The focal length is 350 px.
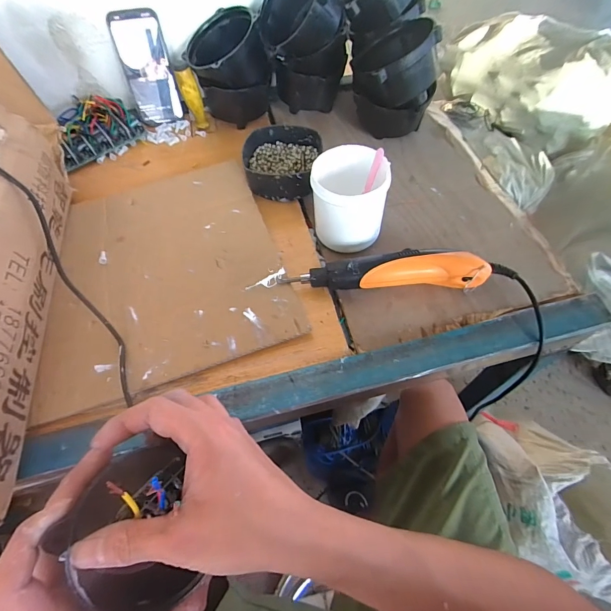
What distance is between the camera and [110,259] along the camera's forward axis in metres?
0.48

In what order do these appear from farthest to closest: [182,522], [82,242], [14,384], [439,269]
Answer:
1. [82,242]
2. [439,269]
3. [14,384]
4. [182,522]

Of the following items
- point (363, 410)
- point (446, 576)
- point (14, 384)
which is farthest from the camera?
point (363, 410)

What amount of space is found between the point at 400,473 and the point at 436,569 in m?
0.34

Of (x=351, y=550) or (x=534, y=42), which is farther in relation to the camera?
(x=534, y=42)

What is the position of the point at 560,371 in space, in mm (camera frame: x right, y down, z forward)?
(917, 237, 1268)

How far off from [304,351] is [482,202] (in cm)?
36.0

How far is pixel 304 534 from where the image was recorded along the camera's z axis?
0.640 feet

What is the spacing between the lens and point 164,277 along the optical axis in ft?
1.53

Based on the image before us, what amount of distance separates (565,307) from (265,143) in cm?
49.5

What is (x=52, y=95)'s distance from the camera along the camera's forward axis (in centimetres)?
64.3

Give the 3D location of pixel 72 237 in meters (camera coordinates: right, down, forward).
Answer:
(-0.337, -0.099, 0.510)

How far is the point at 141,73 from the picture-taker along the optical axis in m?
0.62

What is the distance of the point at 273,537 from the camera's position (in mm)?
192

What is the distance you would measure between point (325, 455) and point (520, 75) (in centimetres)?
152.9

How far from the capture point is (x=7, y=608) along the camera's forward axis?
0.584ft

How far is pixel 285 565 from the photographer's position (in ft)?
0.63

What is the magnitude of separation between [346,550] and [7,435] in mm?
332

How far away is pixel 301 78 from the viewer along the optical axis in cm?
59.8

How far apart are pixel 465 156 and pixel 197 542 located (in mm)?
637

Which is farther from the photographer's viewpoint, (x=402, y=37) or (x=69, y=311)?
(x=402, y=37)

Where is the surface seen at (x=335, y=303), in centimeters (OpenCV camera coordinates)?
(3.9, -0.3, 46.1)

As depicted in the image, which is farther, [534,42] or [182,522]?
[534,42]
